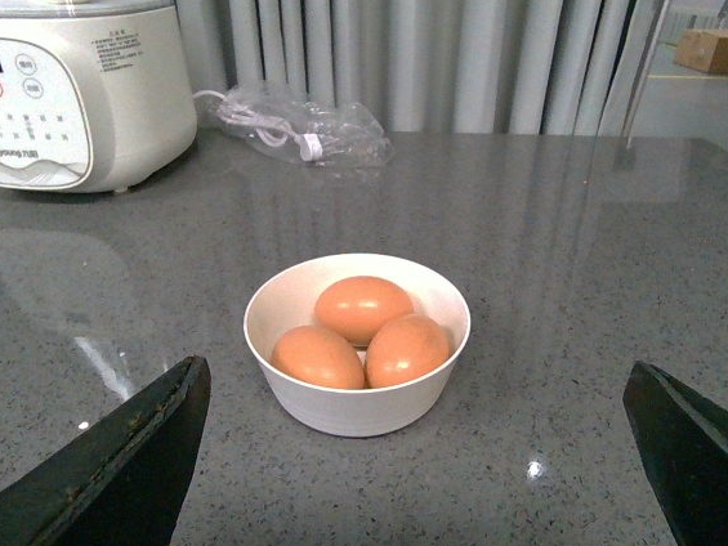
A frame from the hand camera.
### would 40 cm of forward travel leave the gripper short of the white bowl at column 280, row 307
A: Yes
B: No
B

### Sideways adjustment for the white bowl at column 280, row 307?
A: right by 5.9 cm
B: left by 5.9 cm
B

